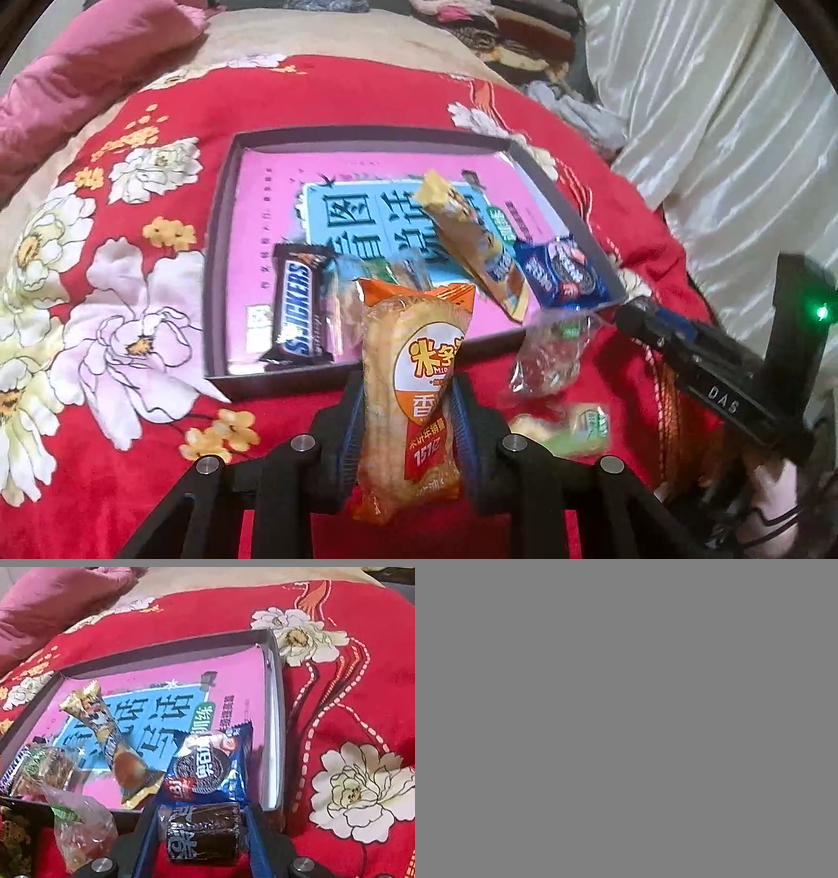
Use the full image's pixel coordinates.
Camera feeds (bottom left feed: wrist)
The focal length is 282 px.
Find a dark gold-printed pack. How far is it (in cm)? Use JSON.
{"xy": [17, 839], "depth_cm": 17.3}
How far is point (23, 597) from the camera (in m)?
0.631
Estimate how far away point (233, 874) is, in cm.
14.0
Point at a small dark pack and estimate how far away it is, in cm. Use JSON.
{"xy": [202, 832], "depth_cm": 9.9}
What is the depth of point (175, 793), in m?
0.169
